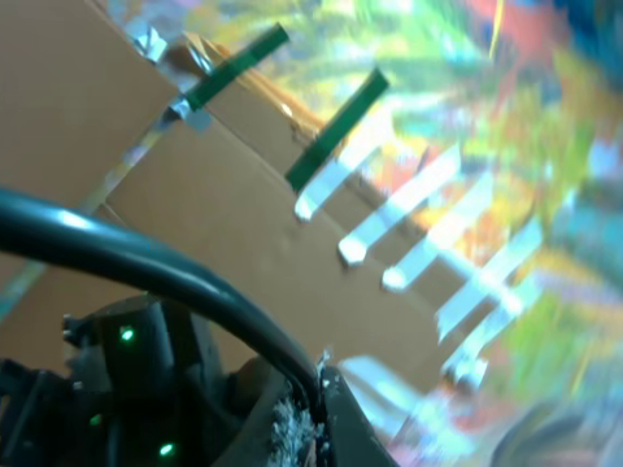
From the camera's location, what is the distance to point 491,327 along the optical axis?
0.908 m

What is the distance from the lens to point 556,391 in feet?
2.899

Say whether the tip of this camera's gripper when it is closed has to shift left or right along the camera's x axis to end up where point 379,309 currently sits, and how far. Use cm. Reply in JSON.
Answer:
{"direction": "right", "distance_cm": 14.5}

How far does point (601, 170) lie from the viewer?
952mm

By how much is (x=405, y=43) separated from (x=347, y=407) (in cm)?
105.3

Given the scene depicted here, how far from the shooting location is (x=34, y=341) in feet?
3.072

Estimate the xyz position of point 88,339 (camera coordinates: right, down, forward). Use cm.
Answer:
(-19.0, 9.0, 35.9)

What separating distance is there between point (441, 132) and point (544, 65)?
11.99 inches

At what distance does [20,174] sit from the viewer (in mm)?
685

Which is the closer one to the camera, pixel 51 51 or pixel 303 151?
pixel 51 51

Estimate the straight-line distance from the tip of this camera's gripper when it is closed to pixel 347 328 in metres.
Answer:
0.817

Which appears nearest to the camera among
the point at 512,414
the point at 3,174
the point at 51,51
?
the point at 51,51

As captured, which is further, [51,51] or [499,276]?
[499,276]

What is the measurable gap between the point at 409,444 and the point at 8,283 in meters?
0.937

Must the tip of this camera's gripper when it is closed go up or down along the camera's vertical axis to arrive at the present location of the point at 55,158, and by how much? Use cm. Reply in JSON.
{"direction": "up", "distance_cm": 16.4}

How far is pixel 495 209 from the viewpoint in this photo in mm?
938

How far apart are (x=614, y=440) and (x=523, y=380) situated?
0.215 meters

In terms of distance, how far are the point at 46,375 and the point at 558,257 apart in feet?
3.170

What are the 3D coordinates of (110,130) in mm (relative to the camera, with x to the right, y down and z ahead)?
(-384, -197, 805)

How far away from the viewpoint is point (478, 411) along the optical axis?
34.80 inches

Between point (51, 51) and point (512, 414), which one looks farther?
point (512, 414)

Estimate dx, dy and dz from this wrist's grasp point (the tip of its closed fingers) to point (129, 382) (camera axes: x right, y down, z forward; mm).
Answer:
(-123, 67, 190)

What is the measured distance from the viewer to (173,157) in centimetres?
94.0

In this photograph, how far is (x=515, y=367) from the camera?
0.893m

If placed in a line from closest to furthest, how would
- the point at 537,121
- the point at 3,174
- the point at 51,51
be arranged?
the point at 51,51
the point at 3,174
the point at 537,121

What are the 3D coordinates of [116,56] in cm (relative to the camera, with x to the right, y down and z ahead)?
(-31.8, -28.9, 68.5)

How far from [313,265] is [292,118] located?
33.2cm
